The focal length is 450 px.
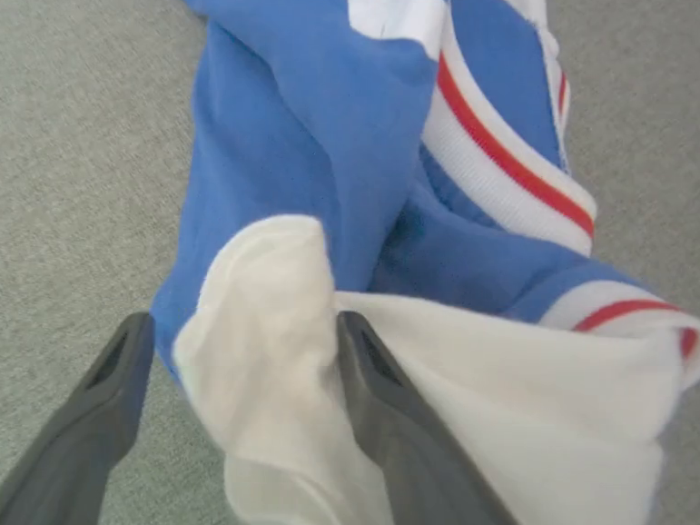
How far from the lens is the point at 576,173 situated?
0.585ft

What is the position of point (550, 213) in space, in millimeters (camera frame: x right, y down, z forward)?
(53, -13, 132)

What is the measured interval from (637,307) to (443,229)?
44 mm

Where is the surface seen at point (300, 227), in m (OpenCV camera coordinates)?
(-0.011, -0.007, 0.097)

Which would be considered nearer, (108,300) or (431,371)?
(431,371)

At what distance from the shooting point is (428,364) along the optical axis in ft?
0.329

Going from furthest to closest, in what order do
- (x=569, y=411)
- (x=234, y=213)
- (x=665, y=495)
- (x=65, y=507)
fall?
(x=665, y=495), (x=234, y=213), (x=569, y=411), (x=65, y=507)

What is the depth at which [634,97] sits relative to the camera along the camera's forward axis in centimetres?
19.7

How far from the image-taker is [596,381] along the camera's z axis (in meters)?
0.096

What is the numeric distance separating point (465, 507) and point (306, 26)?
119 mm

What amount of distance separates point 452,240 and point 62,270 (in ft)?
0.404

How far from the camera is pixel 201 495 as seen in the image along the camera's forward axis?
120 mm

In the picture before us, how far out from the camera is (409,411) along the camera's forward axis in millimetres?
77

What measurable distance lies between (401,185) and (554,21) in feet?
0.485

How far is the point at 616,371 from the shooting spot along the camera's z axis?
0.312 ft

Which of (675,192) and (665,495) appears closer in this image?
(665,495)

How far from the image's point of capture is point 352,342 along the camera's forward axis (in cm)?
9.3

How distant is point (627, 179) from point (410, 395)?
0.469 ft

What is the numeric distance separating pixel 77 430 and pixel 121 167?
0.393ft

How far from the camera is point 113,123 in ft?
0.542

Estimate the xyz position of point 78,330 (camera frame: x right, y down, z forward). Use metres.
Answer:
(-0.085, 0.022, 0.130)

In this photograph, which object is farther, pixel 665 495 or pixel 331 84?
pixel 665 495

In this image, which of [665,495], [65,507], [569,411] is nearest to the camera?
[65,507]
